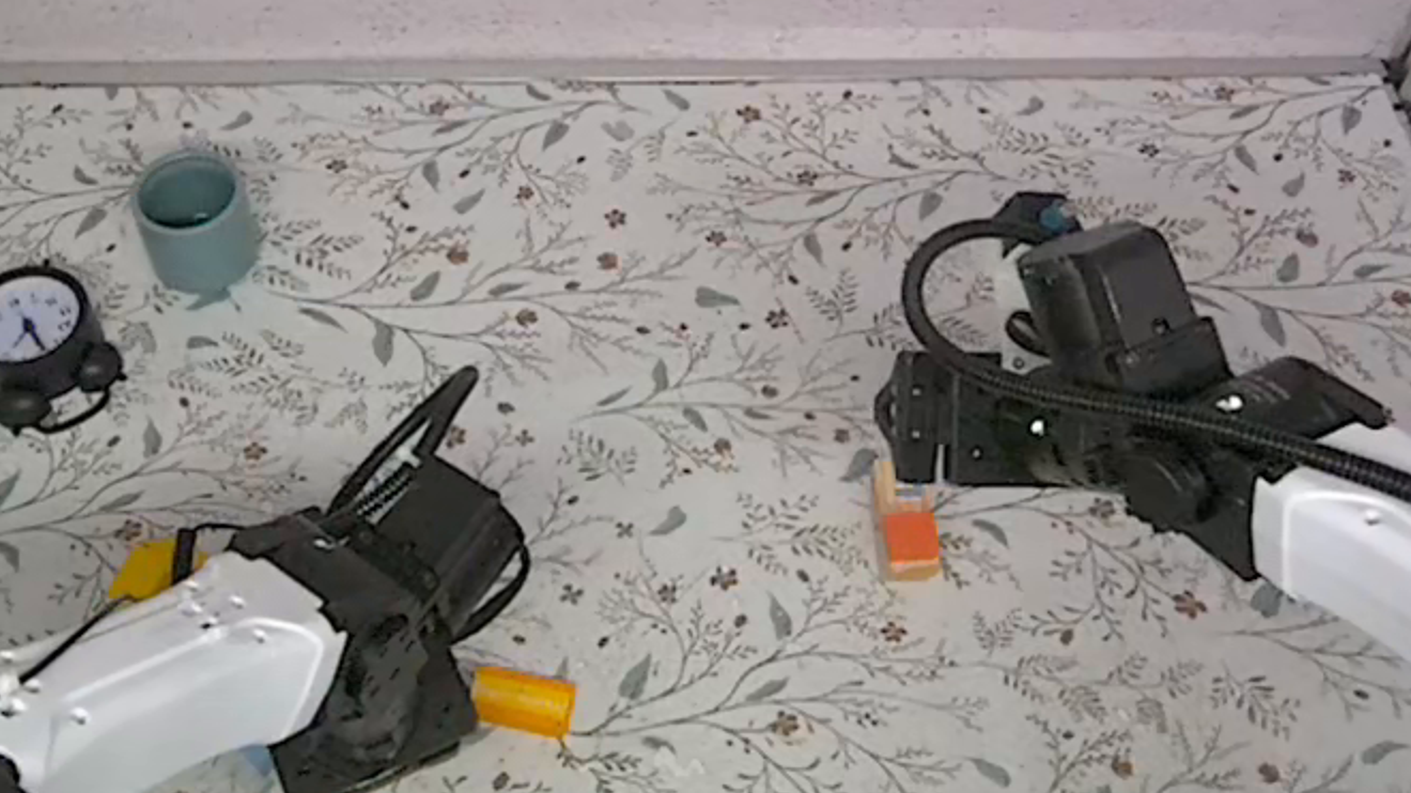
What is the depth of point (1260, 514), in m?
0.597
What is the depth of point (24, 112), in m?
1.217
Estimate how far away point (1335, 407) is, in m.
0.616
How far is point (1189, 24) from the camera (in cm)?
126.9
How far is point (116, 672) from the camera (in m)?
0.536
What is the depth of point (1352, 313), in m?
1.099
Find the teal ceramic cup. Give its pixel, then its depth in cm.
(199, 210), 110.5 cm
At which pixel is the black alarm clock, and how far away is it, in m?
(30, 334), 1.049 m
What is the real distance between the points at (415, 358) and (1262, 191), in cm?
63.3
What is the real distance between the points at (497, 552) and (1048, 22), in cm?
72.2
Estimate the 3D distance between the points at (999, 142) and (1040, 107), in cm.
5.7
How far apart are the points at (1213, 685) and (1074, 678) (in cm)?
8.0
